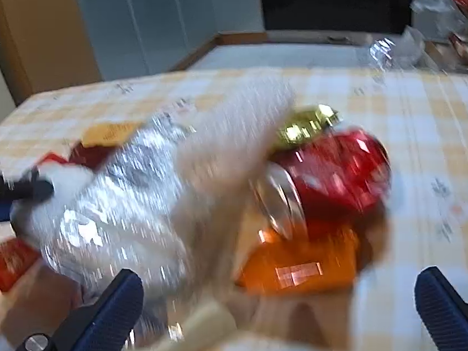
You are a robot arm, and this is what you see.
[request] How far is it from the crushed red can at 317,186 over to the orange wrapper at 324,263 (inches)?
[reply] Just about 2.0 inches.
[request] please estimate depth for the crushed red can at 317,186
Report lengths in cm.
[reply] Roughly 22.0 centimetres from the viewpoint.
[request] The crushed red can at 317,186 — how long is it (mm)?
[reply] That's around 101 millimetres.
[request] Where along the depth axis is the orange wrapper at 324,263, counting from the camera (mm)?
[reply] It's 206 millimetres away.
